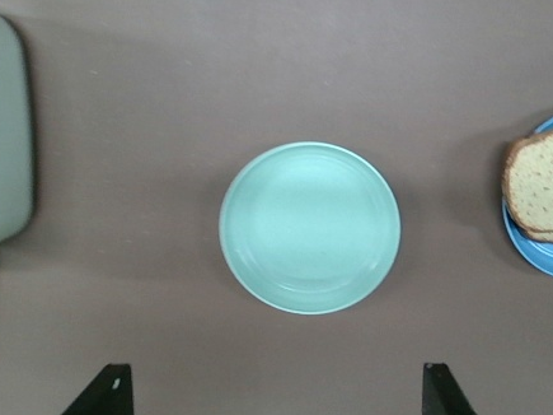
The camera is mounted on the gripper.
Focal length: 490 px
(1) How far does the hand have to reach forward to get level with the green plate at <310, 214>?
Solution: ~40.0 centimetres
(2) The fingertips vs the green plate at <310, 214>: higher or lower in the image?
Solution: lower
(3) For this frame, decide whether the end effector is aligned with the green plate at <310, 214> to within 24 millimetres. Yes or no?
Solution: yes
